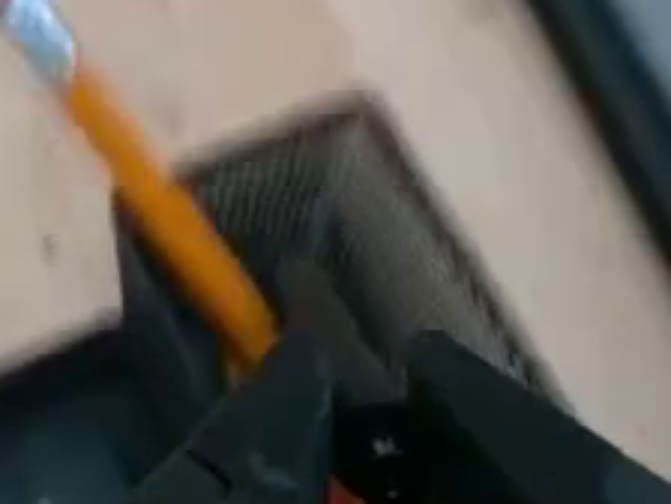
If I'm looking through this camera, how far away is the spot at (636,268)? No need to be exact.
29cm.
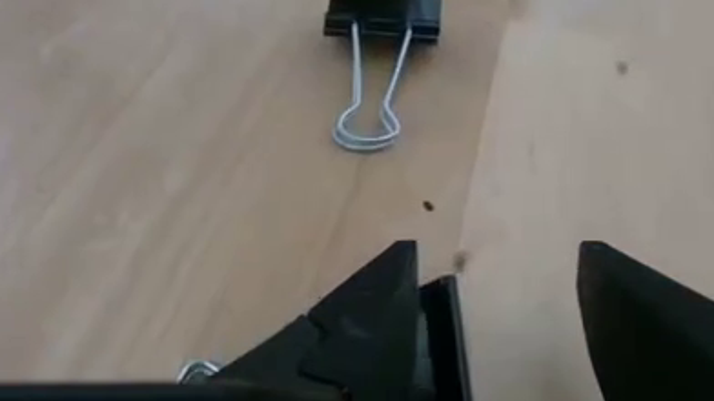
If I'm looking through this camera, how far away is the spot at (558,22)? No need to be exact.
17cm.
